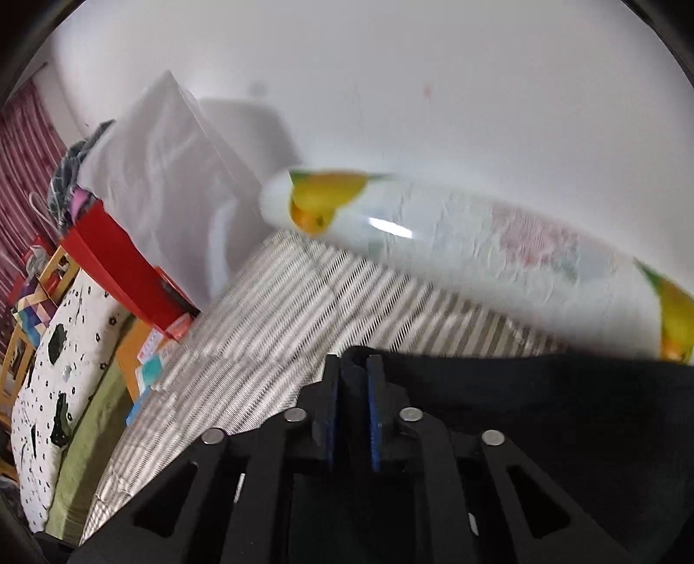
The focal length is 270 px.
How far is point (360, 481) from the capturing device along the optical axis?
9.4 centimetres

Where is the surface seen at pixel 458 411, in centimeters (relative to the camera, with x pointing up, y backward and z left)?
(-5.8, -11.5, -5.2)

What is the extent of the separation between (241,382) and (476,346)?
5.28 inches

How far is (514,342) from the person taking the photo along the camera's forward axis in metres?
0.12

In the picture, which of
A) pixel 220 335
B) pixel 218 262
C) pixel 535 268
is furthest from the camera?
pixel 218 262

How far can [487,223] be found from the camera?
12.1cm

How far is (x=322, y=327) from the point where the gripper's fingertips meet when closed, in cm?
3.5

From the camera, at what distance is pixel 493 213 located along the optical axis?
0.12 meters

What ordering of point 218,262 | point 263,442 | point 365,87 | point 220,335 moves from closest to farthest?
point 263,442 < point 365,87 < point 220,335 < point 218,262

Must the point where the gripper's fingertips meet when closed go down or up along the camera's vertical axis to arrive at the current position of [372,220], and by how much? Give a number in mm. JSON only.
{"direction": "up", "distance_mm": 77}

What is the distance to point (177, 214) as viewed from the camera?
0.639 ft

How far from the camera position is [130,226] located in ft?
0.62

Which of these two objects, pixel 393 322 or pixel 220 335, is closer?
pixel 393 322

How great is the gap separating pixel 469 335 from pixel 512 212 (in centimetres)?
7.0

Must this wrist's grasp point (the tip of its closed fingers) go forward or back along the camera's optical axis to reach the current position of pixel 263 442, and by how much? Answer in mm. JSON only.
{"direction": "back", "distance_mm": 65}

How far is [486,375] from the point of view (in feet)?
0.39

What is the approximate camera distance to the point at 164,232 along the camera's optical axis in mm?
201

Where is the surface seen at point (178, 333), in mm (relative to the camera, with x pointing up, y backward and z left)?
(-63, -358, 274)

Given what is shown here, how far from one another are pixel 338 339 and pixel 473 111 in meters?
0.15

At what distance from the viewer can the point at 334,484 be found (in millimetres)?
94

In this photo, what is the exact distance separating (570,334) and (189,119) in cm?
28.3

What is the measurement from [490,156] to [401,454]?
148mm

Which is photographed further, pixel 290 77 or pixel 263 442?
pixel 290 77

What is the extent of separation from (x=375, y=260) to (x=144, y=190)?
209 millimetres

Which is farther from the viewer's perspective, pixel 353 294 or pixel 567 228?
pixel 353 294

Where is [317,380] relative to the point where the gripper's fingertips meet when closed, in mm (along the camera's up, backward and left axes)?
(-10, -7, 19)

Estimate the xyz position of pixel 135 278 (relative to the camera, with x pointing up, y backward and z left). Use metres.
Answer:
(0.022, -0.299, 0.317)
